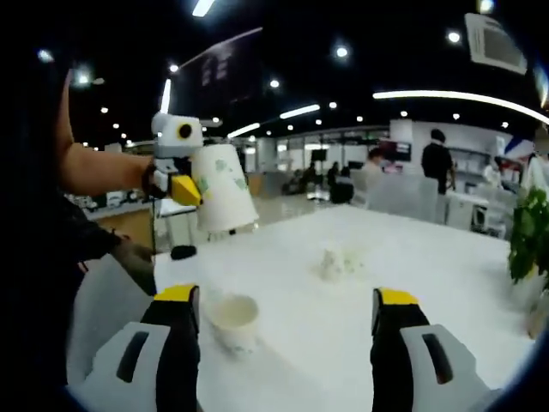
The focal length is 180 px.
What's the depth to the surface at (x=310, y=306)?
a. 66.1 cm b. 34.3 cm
b.
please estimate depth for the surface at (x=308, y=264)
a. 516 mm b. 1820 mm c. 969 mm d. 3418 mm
a.
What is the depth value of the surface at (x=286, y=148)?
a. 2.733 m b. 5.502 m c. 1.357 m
b.
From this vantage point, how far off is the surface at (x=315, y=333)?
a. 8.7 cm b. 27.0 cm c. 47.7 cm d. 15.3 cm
b.
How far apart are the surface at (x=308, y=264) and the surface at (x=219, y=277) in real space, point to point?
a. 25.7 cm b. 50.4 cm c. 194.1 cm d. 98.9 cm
a.
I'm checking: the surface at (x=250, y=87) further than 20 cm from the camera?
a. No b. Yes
b.
